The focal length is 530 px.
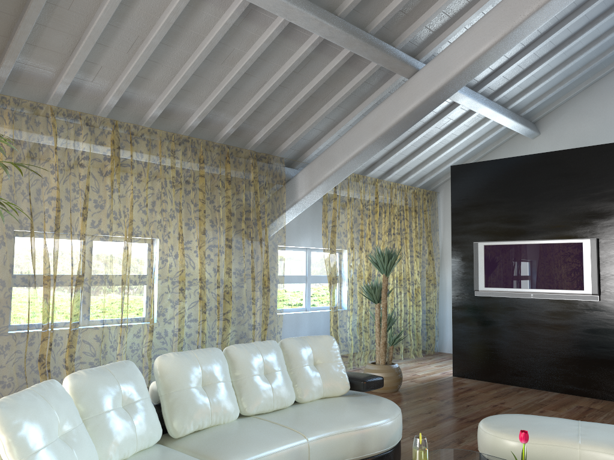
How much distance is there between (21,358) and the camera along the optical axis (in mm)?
8609

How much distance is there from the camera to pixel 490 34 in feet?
15.5

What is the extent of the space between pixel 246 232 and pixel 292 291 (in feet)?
11.9

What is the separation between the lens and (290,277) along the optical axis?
7556 mm

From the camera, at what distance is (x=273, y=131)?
586 centimetres

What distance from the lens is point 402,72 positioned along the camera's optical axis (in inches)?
204

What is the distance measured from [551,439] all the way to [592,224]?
3.28 m

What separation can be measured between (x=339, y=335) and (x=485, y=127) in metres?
5.79

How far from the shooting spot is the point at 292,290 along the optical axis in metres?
7.60

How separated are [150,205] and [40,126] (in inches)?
91.3

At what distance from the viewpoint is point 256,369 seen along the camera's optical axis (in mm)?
3253

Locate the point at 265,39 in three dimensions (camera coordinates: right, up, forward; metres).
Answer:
(-0.35, 1.61, 4.49)

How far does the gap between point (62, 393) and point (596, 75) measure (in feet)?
24.2

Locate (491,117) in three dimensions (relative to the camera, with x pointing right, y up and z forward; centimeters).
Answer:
(230, 140, 664)

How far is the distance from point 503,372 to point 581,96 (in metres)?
3.95

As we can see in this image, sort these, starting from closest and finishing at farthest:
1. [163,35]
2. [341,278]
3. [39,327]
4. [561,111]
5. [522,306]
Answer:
[163,35] → [522,306] → [561,111] → [39,327] → [341,278]

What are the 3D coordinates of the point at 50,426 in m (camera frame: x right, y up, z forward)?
(-0.97, -0.74, 2.01)

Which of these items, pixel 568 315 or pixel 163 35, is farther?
pixel 568 315

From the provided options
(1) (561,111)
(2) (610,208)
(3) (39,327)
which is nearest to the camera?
(2) (610,208)

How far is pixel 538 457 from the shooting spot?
9.57 ft

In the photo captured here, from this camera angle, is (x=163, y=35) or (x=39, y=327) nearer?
(x=163, y=35)

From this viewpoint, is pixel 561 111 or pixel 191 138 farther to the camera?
pixel 191 138

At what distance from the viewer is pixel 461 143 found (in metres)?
7.63
